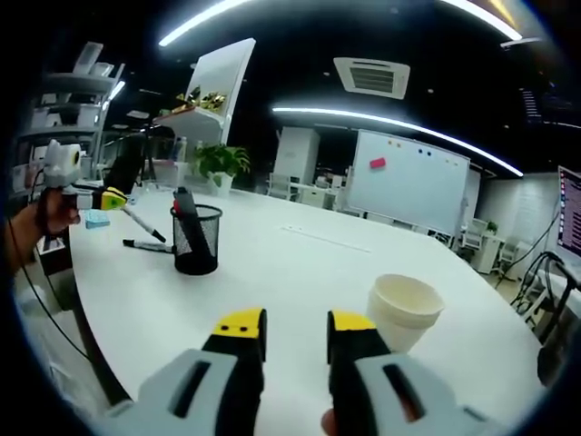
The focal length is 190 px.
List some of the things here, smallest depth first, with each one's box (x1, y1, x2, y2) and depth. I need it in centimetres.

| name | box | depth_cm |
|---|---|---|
| white cup | [368, 274, 445, 352] | 12.4 |
| black mesh pen holder | [171, 204, 222, 275] | 24.8 |
| green potted plant | [191, 144, 250, 197] | 93.6 |
| whiteboard | [348, 131, 469, 235] | 117.9 |
| red whiteboard eraser | [369, 158, 386, 169] | 122.4 |
| ceiling air conditioner | [334, 57, 410, 100] | 192.7 |
| white office chair | [267, 173, 299, 201] | 362.3 |

